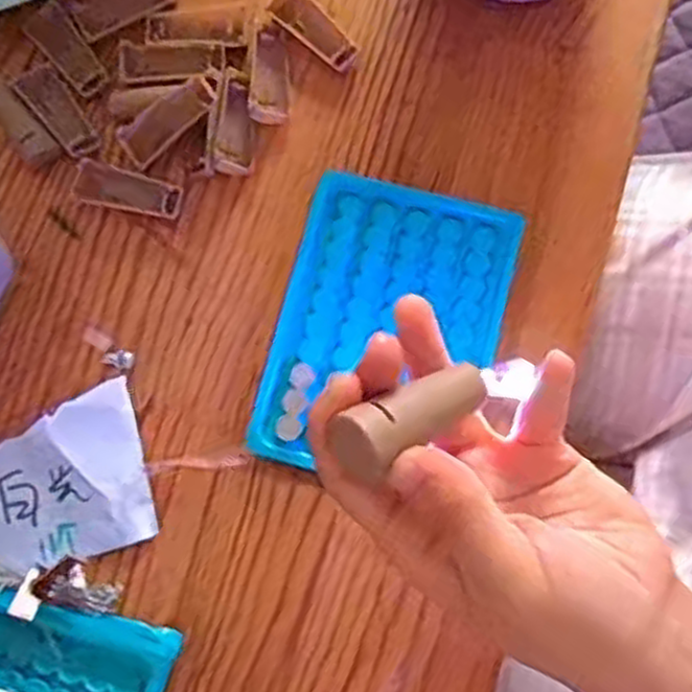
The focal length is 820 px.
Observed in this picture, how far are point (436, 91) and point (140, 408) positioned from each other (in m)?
0.203

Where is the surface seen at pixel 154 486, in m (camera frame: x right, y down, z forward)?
(-0.083, 0.061, 0.363)

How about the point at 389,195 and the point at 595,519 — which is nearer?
the point at 595,519

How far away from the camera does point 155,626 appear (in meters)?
0.350

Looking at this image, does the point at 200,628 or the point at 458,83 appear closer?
the point at 200,628

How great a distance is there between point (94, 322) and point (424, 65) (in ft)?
0.650

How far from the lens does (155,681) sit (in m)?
0.334

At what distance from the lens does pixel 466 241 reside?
0.370m

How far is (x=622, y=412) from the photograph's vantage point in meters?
0.406

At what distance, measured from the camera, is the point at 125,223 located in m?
0.384

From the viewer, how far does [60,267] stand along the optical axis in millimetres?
385

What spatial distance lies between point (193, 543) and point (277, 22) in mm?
247

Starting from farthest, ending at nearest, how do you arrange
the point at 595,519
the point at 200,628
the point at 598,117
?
the point at 598,117 > the point at 200,628 > the point at 595,519

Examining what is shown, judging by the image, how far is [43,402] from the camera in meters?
0.372

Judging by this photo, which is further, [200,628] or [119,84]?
[119,84]

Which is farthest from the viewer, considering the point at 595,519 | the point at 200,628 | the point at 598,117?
the point at 598,117

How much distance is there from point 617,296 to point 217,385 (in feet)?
0.628

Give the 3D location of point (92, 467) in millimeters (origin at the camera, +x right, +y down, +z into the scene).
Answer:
(-110, 53, 364)

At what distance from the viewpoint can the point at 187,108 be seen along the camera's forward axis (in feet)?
1.273

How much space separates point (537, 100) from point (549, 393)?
18.9 cm

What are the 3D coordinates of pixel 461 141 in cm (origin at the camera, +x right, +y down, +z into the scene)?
(5.5, -9.8, 38.7)

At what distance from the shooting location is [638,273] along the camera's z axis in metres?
0.381

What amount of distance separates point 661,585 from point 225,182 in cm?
25.4
